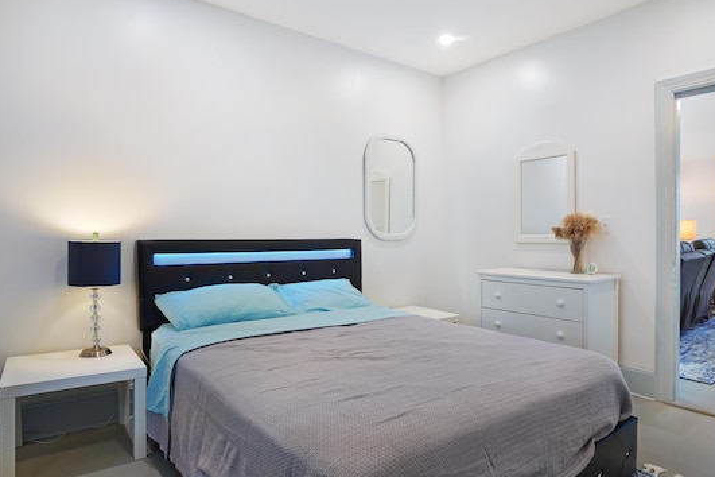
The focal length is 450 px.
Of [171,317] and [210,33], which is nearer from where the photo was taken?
[171,317]

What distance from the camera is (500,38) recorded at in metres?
3.63

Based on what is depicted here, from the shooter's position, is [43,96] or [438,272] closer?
[43,96]

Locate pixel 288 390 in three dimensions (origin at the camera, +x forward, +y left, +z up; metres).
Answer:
(1.62, 0.24, -0.55)

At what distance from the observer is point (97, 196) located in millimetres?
2828

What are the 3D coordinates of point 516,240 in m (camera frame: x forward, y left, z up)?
(3.89, -1.41, -0.02)

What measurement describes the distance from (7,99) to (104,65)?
1.77 ft

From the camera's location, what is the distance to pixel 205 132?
126 inches

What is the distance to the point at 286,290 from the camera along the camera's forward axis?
3297 millimetres

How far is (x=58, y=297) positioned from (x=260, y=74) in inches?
79.0

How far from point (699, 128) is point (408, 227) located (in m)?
4.93

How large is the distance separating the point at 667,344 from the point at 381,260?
2.30 meters

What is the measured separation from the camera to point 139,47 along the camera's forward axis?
2.96 metres

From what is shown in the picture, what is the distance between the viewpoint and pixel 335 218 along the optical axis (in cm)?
383

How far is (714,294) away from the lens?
5653 mm

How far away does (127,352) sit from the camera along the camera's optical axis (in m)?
2.66

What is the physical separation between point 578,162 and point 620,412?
7.01ft

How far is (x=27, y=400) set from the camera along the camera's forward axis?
8.58ft

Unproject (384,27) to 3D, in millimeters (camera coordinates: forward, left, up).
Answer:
(3501, -216, 1629)

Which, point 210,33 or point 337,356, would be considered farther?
point 210,33

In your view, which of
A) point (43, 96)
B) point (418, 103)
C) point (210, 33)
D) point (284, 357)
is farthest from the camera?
point (418, 103)

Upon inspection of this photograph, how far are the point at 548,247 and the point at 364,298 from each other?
1608 millimetres

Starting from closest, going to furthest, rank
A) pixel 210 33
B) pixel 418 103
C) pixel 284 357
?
pixel 284 357, pixel 210 33, pixel 418 103
